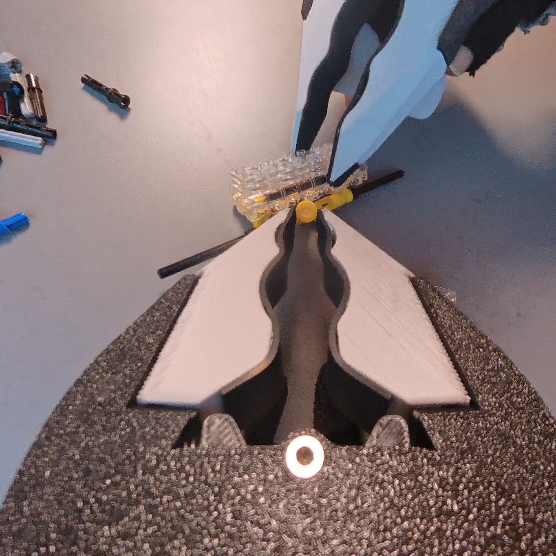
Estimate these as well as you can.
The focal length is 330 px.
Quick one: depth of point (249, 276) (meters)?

0.098 meters

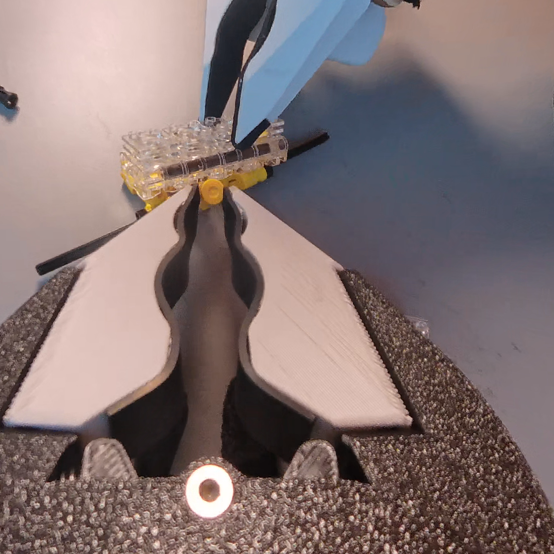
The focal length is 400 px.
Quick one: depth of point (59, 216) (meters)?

0.152 meters

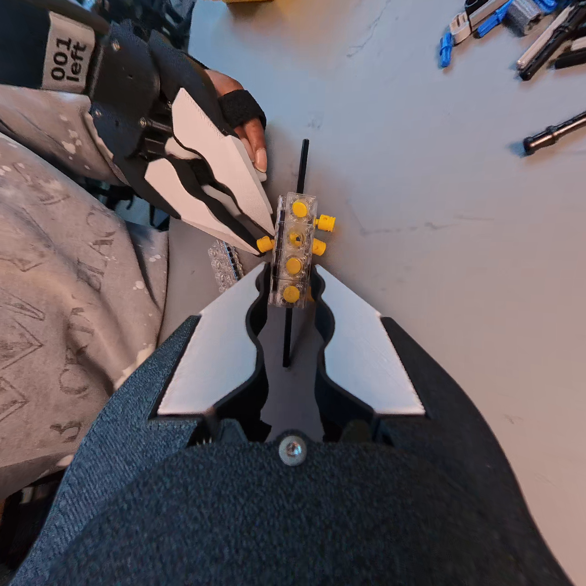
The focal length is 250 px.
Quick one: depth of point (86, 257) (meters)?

0.282 meters

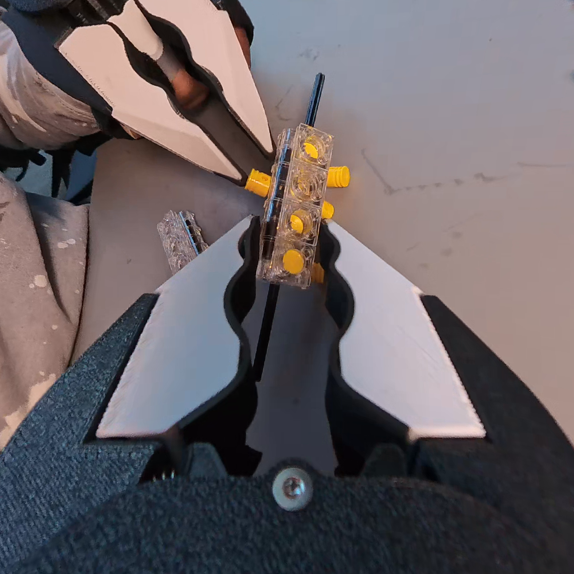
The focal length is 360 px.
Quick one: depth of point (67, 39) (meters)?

0.153 meters

